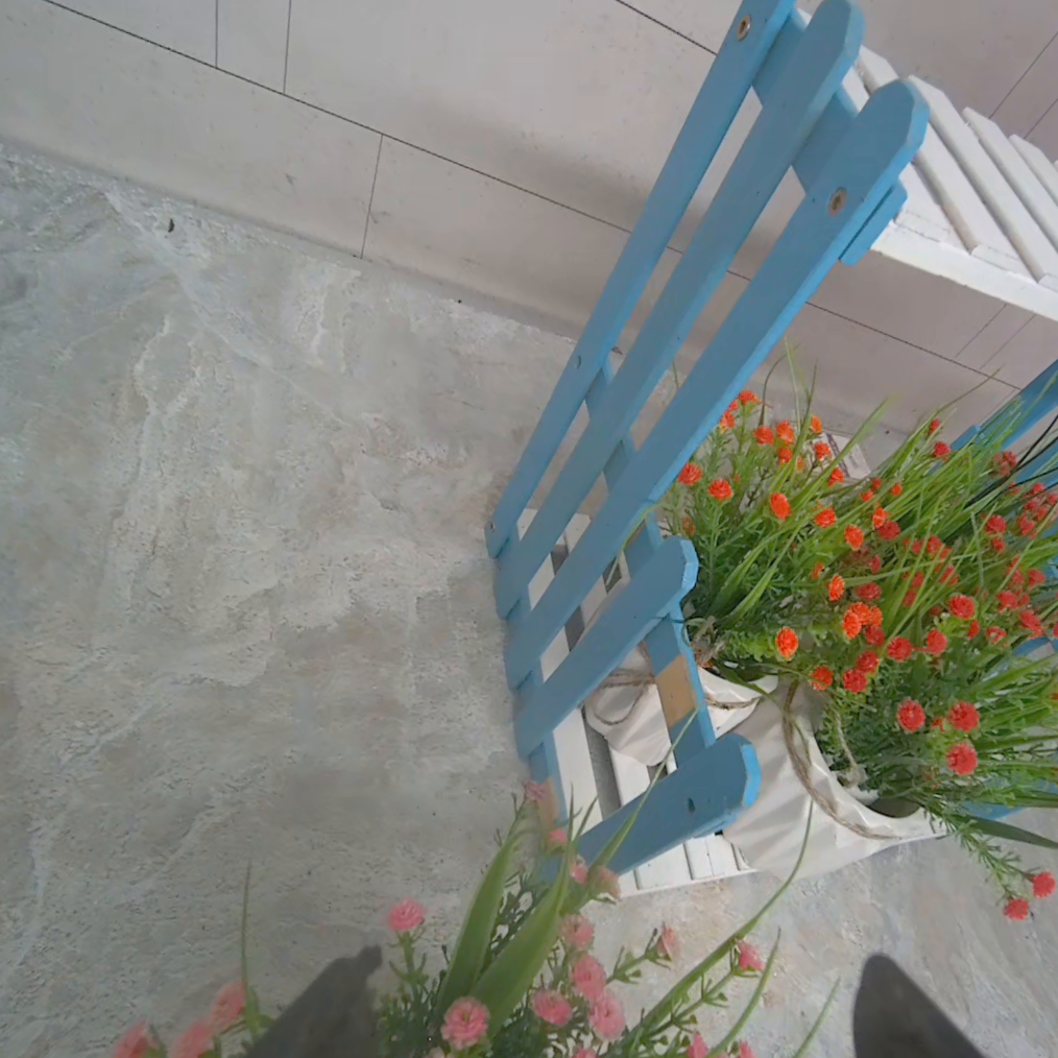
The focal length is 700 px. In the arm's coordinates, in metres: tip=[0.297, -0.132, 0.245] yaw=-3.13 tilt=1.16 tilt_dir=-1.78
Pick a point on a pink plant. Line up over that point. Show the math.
Pink plant: at (466, 1022)
Going straight down, the gripper lands at: (447, 1037)
Offset right in the image ~ 0.004 m
Offset up in the image ~ 0.003 m
Image right, in the arm's axes = (cos(yaw), sin(yaw)) = (cos(-3.13), sin(-3.13)) = (-1.000, -0.012)
Image up, in the arm's axes = (-sin(yaw), cos(yaw)) = (0.012, -1.000)
Move = offset right * image right + offset up * image up = 0.004 * (-1.000, -0.012) + 0.003 * (0.012, -1.000) = (-0.004, -0.003) m
New position = tip + move = (0.297, -0.132) + (-0.004, -0.003) = (0.293, -0.135) m
Length of the move = sqrt((-0.004)**2 + (-0.003)**2) = 0.005 m
Lined up before the move (within 0.02 m)? 0.005 < 0.02, so yes
